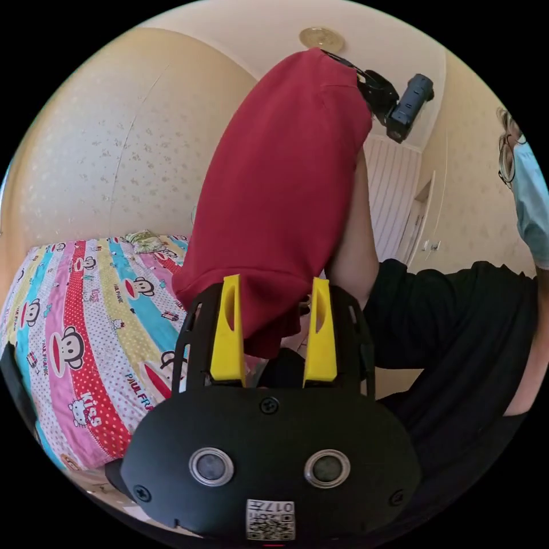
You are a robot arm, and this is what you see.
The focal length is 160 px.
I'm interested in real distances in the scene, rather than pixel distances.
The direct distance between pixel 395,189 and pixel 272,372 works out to 10 feet.
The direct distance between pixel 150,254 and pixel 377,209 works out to 10 feet.
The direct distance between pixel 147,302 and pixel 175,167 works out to 5 feet.
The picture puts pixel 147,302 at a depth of 2 feet.
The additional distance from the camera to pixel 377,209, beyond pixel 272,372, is 5 feet.
